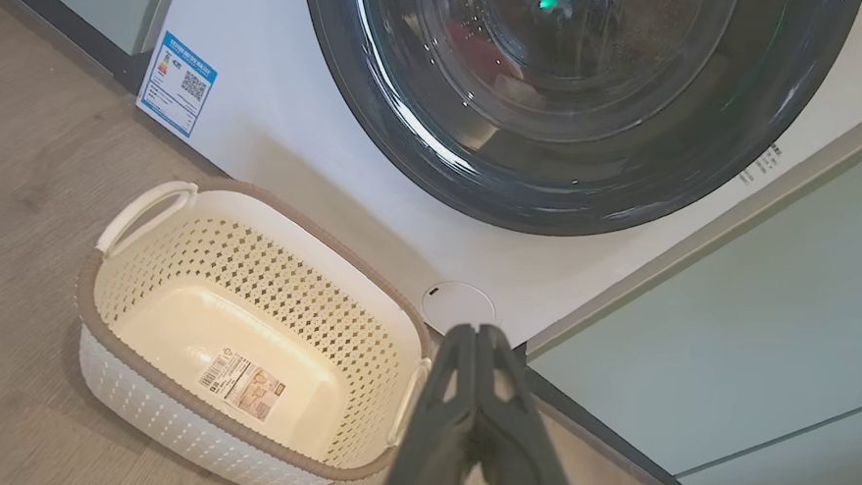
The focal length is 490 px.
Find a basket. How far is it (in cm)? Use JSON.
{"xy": [254, 346], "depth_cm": 57.2}
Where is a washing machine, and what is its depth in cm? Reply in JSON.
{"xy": [512, 105], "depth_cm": 53.8}
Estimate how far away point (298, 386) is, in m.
0.584
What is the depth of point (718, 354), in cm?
72.0
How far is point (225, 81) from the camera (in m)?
0.577
